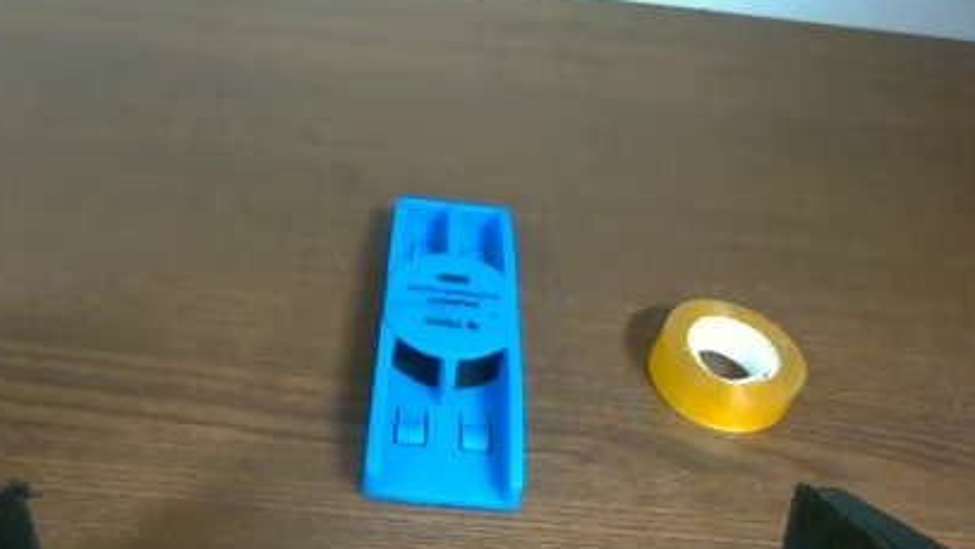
Question: For a two-finger grasp, how wide is the flat blue plastic case at x=449, y=382? Use a full sentence.
Answer: The width across the flat blue plastic case at x=449, y=382 works out to 5.3 centimetres.

Question: Quick one: depth of the small yellow tape roll at x=731, y=363? Use a full sentence.
Answer: From where the picture was taken, the small yellow tape roll at x=731, y=363 is about 32.1 centimetres away.

Question: How far away from the viewer does the flat blue plastic case at x=449, y=382 sit? Use a full sentence.
Answer: The flat blue plastic case at x=449, y=382 appears at a camera distance of 27.9 centimetres.

